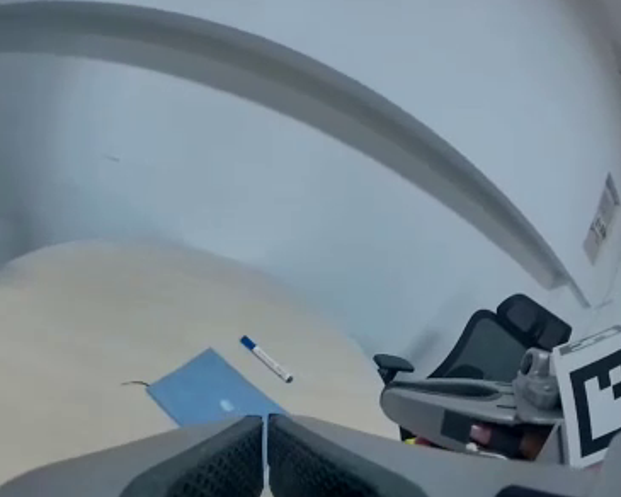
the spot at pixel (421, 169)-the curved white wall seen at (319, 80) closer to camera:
the curved white wall seen at (319, 80)
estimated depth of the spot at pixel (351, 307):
121 cm
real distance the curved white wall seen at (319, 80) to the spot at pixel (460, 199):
81 cm
